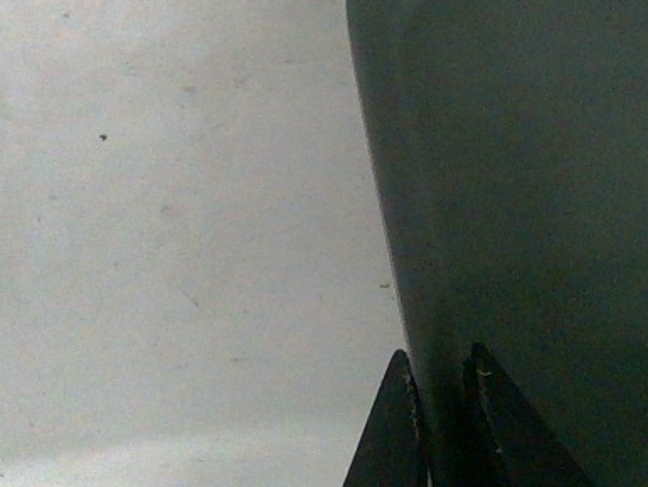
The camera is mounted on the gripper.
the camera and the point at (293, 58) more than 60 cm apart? Nope.
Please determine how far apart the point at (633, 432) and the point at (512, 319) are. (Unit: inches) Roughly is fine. 1 in.
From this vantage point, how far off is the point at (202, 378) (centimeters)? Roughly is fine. 18 cm.
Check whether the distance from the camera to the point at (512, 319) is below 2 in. Nope.
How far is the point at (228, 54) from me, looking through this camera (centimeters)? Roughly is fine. 25 cm.
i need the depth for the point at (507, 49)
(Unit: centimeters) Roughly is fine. 13 cm.
